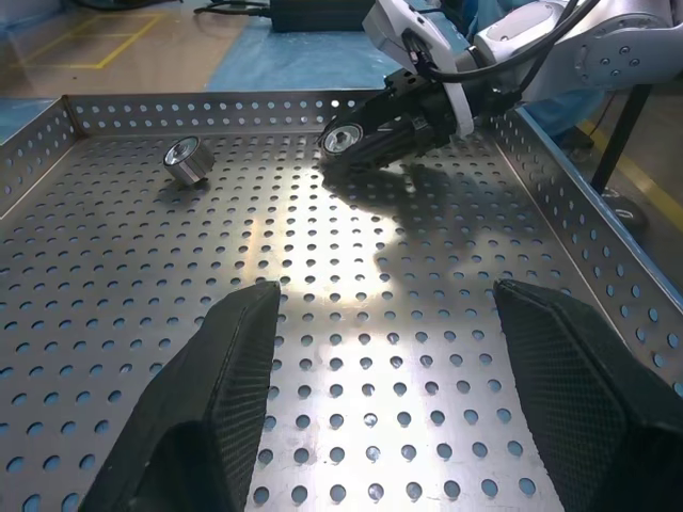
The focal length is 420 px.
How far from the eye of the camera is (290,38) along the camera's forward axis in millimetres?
640

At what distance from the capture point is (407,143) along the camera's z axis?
12.41 inches

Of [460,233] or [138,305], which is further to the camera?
[460,233]

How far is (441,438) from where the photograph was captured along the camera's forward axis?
0.571 ft

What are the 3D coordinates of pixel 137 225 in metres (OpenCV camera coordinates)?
(-0.142, -0.024, 0.295)

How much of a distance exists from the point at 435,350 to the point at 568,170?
0.17m

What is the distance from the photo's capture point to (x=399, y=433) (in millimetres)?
177

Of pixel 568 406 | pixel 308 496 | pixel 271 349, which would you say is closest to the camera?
pixel 568 406

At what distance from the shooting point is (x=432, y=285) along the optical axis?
0.24 m

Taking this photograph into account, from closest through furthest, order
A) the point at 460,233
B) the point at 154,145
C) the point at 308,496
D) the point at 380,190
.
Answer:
the point at 308,496, the point at 460,233, the point at 380,190, the point at 154,145

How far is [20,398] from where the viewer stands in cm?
19.6

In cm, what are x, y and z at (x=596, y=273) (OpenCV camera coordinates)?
(14.7, 0.8, 23.7)

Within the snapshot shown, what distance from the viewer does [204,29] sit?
0.69m

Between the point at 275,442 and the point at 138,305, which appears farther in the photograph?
the point at 138,305

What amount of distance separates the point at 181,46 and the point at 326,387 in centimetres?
61.5

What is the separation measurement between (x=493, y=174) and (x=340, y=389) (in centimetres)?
22.5

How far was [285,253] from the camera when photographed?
0.27 meters

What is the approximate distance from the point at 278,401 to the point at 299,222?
0.14 meters

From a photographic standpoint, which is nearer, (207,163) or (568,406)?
(568,406)

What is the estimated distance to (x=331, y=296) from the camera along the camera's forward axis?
23.9 cm

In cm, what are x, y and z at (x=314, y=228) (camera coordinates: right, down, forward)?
(-1.7, -2.1, 28.7)

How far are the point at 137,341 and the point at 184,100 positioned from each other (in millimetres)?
258

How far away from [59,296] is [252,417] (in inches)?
8.70
